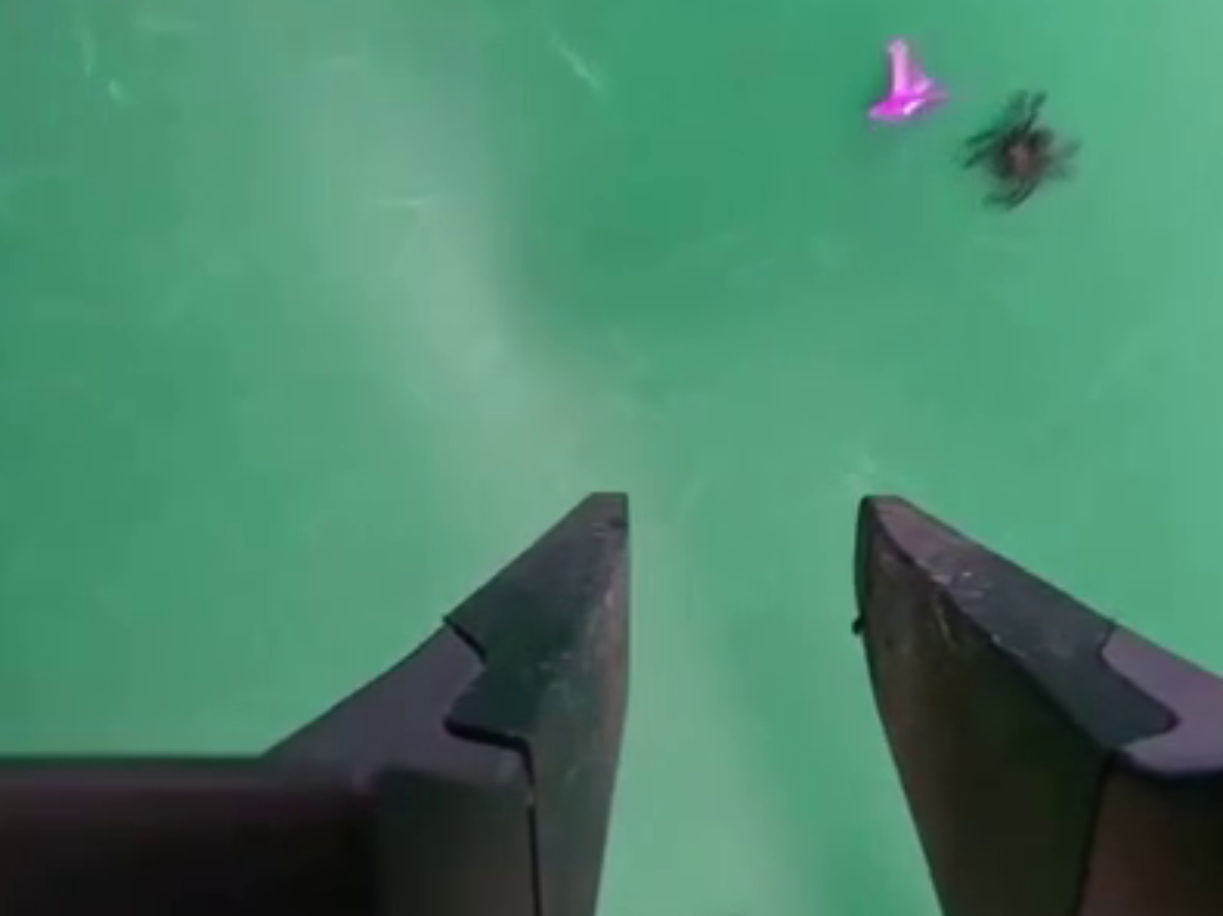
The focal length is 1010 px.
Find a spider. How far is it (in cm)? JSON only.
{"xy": [1026, 153], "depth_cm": 30.4}
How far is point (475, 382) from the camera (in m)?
0.309
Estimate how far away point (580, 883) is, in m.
0.076
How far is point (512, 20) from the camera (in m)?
0.290
